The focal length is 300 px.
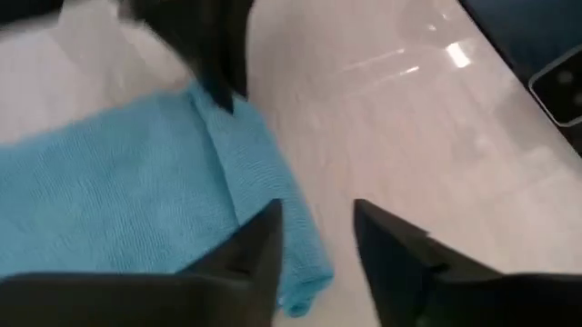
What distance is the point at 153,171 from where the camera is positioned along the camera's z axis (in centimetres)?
17.5

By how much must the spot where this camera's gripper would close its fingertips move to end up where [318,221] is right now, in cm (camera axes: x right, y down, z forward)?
(0.5, 1.4, 6.5)

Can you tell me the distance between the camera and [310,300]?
0.514 feet

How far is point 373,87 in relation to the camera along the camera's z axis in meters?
0.215

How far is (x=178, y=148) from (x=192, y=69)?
50mm

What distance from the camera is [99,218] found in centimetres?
16.3

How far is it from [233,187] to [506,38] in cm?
25.2

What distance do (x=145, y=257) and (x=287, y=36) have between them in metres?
0.179

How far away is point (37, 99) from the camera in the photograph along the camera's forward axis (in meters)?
0.185

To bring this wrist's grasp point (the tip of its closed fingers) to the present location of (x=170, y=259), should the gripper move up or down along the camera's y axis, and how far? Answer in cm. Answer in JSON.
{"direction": "down", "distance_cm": 3.2}

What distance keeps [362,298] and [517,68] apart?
0.216 m

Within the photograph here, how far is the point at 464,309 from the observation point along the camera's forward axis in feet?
0.160

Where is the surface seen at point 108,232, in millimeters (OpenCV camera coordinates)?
(-101, 37, 160)

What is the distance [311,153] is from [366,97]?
0.061m

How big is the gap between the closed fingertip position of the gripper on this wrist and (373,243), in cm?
2.7

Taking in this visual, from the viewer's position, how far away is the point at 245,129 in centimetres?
18.9

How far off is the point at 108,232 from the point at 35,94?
0.352 feet

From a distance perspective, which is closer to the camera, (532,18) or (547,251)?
(547,251)

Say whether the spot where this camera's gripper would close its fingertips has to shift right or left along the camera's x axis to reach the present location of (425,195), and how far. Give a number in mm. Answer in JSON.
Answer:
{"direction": "right", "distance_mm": 74}

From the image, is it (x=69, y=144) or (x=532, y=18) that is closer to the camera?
(x=69, y=144)

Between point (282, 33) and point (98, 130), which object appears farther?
point (282, 33)

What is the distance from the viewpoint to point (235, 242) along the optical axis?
7.1 centimetres

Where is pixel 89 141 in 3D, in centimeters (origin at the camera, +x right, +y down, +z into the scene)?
(-12.5, -1.5, 17.8)

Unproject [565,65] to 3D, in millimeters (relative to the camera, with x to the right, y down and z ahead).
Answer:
(188, -69, 201)

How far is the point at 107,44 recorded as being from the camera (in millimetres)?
206
